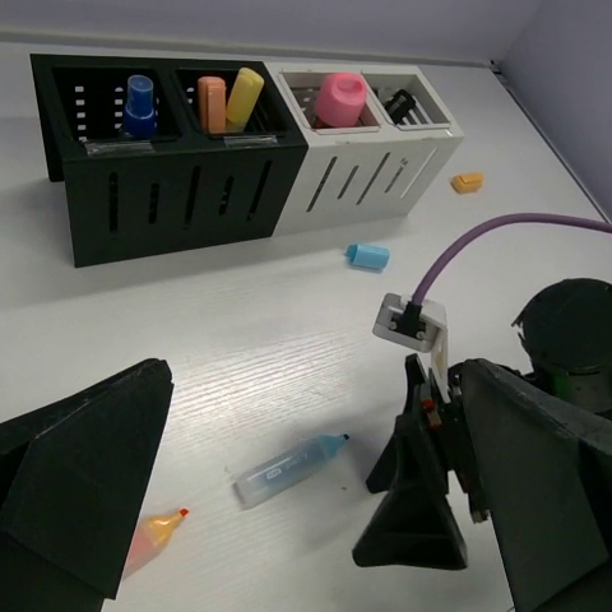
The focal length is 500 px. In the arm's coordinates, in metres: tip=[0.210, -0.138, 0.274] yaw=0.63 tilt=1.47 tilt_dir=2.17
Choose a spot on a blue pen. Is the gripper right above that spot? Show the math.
Blue pen: pixel (277, 474)
Going straight down, the gripper lands at: (203, 526)
Gap right in the picture ~ 0.050 m
Gap up in the picture ~ 0.039 m
Picture right, in the arm's axes = (cos(yaw), sin(yaw)) = (cos(0.63), sin(0.63)) = (0.808, 0.589)
Picture up, in the arm's axes = (-sin(yaw), cos(yaw)) = (-0.589, 0.808)
Move = gap right * picture right + gap up * picture up = 0.050 * (0.808, 0.589) + 0.039 * (-0.589, 0.808) = (0.017, 0.061) m
Goal = tip + move = (0.210, -0.138) + (0.017, 0.061) = (0.227, -0.077) m
Length of the move = sqrt(0.017**2 + 0.061**2) = 0.063 m
Lined up (within 0.02 m)? 0.063 >= 0.02, so no
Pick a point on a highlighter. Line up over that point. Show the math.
Highlighter: pixel (246, 89)
Going straight down, the gripper lands at: (203, 526)
Gap right in the picture ~ -0.026 m (as if seen from straight overhead; perspective puts the point's pixel right of the landing spot)
Gap up in the picture ~ 0.324 m
Picture right, in the arm's axes = (cos(yaw), sin(yaw)) = (cos(0.63), sin(0.63)) = (0.808, 0.589)
Picture up, in the arm's axes = (-sin(yaw), cos(yaw)) = (-0.589, 0.808)
Move = gap right * picture right + gap up * picture up = -0.026 * (0.808, 0.589) + 0.324 * (-0.589, 0.808) = (-0.212, 0.246) m
Goal = tip + move = (0.210, -0.138) + (-0.212, 0.246) = (-0.002, 0.108) m
Length of the move = sqrt((-0.212)**2 + 0.246**2) = 0.325 m
Lined up to begin with (within 0.02 m)? 0.325 >= 0.02, so no
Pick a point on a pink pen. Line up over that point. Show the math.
Pink pen: pixel (343, 94)
Going straight down, the gripper lands at: (203, 526)
Gap right in the picture ~ 0.056 m
Gap up in the picture ~ 0.329 m
Picture right, in the arm's axes = (cos(yaw), sin(yaw)) = (cos(0.63), sin(0.63)) = (0.808, 0.589)
Picture up, in the arm's axes = (-sin(yaw), cos(yaw)) = (-0.589, 0.808)
Move = gap right * picture right + gap up * picture up = 0.056 * (0.808, 0.589) + 0.329 * (-0.589, 0.808) = (-0.149, 0.299) m
Goal = tip + move = (0.210, -0.138) + (-0.149, 0.299) = (0.061, 0.161) m
Length of the move = sqrt((-0.149)**2 + 0.299**2) = 0.334 m
Lined up to begin with (within 0.02 m)? 0.334 >= 0.02, so no
